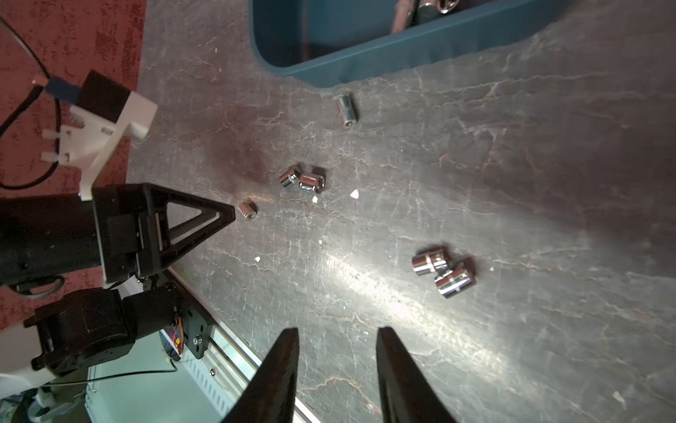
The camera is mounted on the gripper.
Say the move that gets the fingers lined up with the small socket located at (311, 182).
A: 2.5 centimetres right, then 0.0 centimetres up
B: 2.5 centimetres left, then 0.0 centimetres up
Answer: B
What advance is still needed to bring the fingertips level with the small socket located at (311, 182)?
A: 25.7 centimetres
B: 16.5 centimetres
Answer: B
